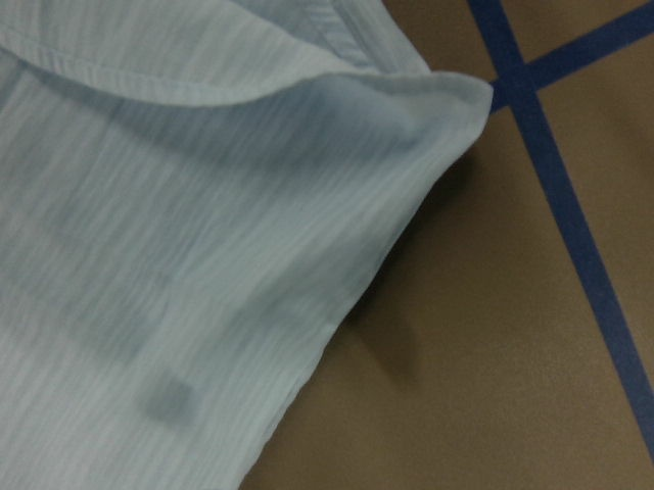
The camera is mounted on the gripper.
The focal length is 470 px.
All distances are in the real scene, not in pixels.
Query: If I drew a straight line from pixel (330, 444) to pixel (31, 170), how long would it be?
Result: They're about 6.2 inches apart.
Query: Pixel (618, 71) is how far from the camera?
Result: Close to 6.4 inches.
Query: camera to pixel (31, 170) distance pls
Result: Looks like 6.9 inches.
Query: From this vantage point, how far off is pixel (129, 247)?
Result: Close to 7.1 inches.
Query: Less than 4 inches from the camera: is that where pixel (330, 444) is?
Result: no
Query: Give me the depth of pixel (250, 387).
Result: About 7.3 inches from the camera.
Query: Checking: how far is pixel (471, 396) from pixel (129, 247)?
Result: Close to 5.7 inches.
